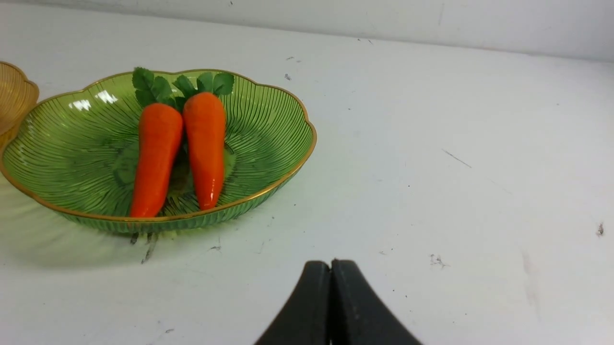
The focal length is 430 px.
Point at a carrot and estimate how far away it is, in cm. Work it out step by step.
Position in the image: (203, 108)
Opposite edges: (188, 153), (223, 148)
Size in pixels = sqrt((223 - 188)**2 + (153 - 148)**2) = 35 px
Real size ~ 3.0 cm
Distance = focal length * real size / size in pixels = 430 * 3.0 / 35 = 36.9 cm
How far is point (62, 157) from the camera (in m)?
0.379
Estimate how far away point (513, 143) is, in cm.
48.7
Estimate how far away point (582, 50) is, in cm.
67.2
